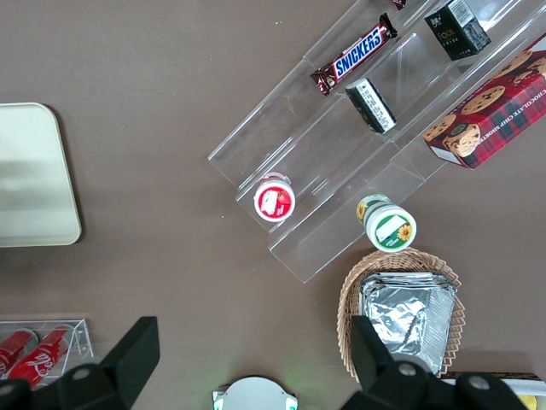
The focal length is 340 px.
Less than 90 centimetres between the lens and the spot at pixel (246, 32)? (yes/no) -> yes
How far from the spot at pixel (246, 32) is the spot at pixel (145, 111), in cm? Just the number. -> 20.5
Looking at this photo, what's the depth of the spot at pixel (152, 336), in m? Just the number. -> 0.133
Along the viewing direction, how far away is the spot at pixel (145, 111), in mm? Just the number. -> 555
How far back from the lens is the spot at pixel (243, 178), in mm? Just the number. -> 588
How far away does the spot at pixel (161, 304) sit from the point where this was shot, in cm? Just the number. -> 65.5
